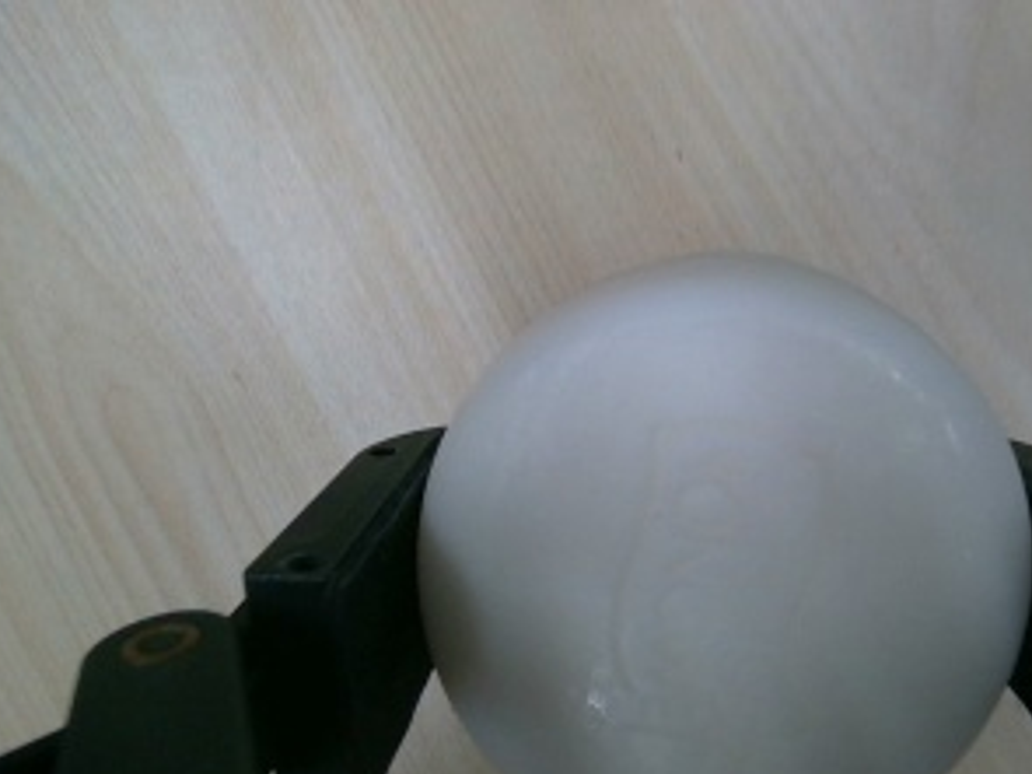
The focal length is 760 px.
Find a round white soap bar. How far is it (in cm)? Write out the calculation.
Location: (725, 541)
Edge pixels: (421, 548), (1030, 548)
Apparent size = 1030 - 421 = 609 px
Actual size ≈ 6.1 cm
Distance from the camera = focal length · actual size / apparent size = 760 · 6.1 / 609 = 7.6 cm
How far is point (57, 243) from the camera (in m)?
0.145
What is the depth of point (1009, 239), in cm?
14.3
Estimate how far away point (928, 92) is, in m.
0.141
